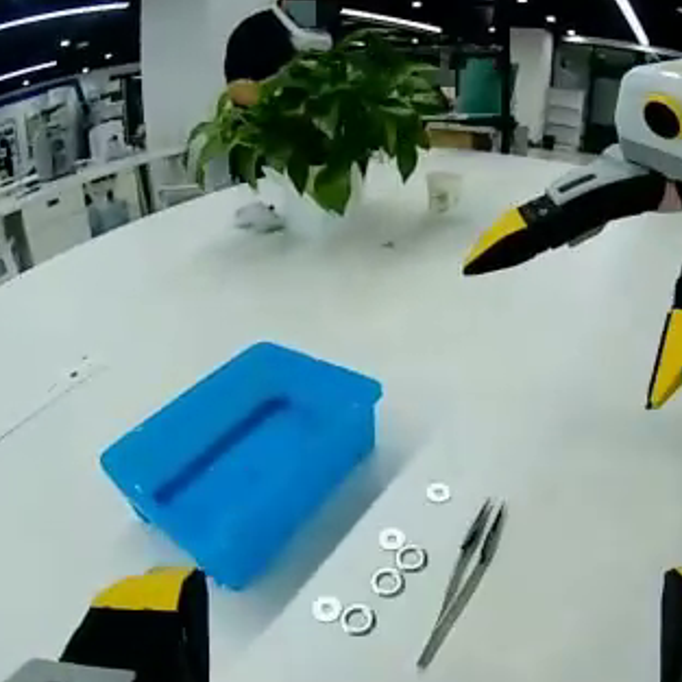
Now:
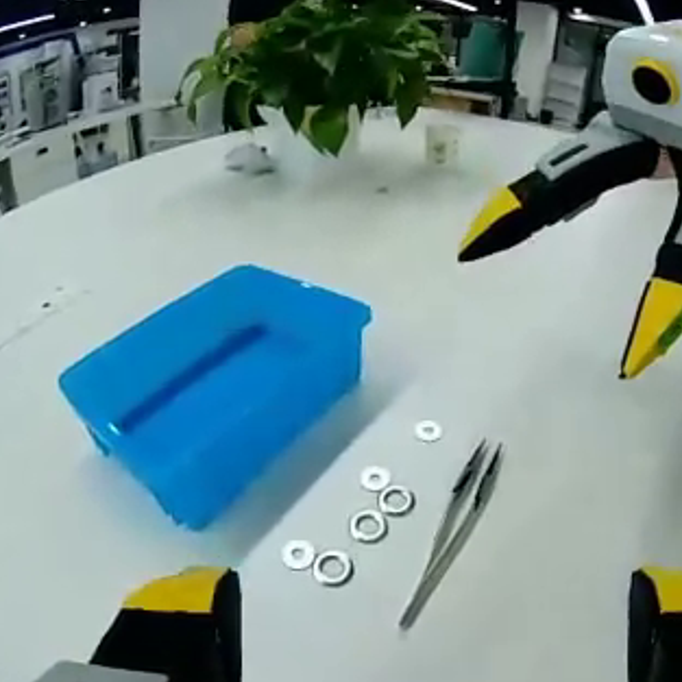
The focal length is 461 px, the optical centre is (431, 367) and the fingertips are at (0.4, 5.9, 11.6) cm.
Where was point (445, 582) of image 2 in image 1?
[457, 627]
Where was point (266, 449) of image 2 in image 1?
[294, 517]
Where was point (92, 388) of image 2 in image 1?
[131, 465]
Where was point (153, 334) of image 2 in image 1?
[183, 413]
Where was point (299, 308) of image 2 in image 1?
[314, 384]
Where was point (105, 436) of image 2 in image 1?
[145, 509]
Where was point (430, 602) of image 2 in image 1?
[444, 645]
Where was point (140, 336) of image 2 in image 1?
[171, 415]
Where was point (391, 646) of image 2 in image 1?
out of view
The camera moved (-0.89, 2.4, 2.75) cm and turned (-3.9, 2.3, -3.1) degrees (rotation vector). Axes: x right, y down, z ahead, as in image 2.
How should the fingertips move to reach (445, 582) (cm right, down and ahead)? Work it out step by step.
In image 1: (457, 627)
Lens distortion: noticeable, but triangulation still works here
Corrected for the turn = (457, 627) rotated by (3.9, -2.3, 3.1) degrees = (425, 587)
Shift in x = 425 - 445 = -20 px
Pixels from centre = 425 - 431 = -6 px
Depth = (focal length * move right - pixels from centre * move ahead) / shift = (461 * (-0.89) - (-6) * 2.75) / (-20) = (-410.29 - (-16.5)) / (-20) = -393.79 / (-20) = 19.7 cm
Right of the camera: about 0.7 cm
Down from the camera: about 10.0 cm
Offset = (right, down, depth) - fingertips = (0.7, 10.0, 19.7) - (0.4, 5.9, 11.6) = (0.3, 4.1, 8.1) cm
Between the fingers? no
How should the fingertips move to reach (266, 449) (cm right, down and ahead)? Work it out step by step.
In image 1: (294, 517)
Lens distortion: too large to triangulate
Estimated depth: about 23.4 cm
Right of the camera: about -8.8 cm
Down from the camera: about 4.4 cm
Offset = (right, down, depth) - fingertips = (-8.8, 4.4, 23.4) - (0.4, 5.9, 11.6) = (-9.2, -1.5, 11.8) cm
Between the fingers? no
